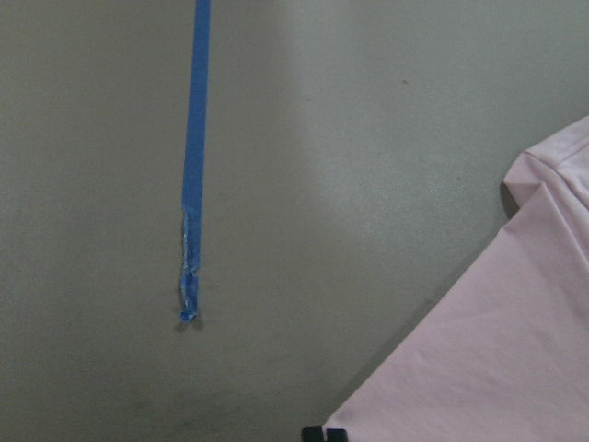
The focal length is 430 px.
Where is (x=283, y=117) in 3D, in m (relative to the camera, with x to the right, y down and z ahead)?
(-0.006, -0.059, 0.237)

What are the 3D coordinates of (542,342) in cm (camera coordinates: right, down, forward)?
(10.6, 5.1, 18.3)

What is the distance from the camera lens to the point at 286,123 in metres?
0.235

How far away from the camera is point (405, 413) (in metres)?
0.167

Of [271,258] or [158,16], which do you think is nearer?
[271,258]

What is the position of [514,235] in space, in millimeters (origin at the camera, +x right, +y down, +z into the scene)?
(106, 6, 206)

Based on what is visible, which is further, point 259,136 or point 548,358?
point 259,136

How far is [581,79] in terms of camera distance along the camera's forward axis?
10.34 inches

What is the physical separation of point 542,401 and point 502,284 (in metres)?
0.050

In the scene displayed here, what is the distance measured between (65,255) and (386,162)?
6.36 inches

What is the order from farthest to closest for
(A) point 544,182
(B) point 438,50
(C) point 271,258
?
(B) point 438,50, (A) point 544,182, (C) point 271,258

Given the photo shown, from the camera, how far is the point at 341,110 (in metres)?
0.241

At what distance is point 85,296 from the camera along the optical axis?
0.606 ft

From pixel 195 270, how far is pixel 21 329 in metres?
0.074

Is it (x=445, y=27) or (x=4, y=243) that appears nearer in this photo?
(x=4, y=243)

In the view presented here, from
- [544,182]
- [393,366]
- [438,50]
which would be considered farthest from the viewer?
[438,50]

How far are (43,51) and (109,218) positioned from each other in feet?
0.423

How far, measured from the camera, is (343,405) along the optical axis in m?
0.167

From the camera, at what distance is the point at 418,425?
16.5 cm

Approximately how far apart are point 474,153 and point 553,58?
0.103 m

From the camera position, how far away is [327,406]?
0.551ft

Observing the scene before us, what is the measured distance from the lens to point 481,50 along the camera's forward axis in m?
0.271

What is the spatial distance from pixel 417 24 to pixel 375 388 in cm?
22.9
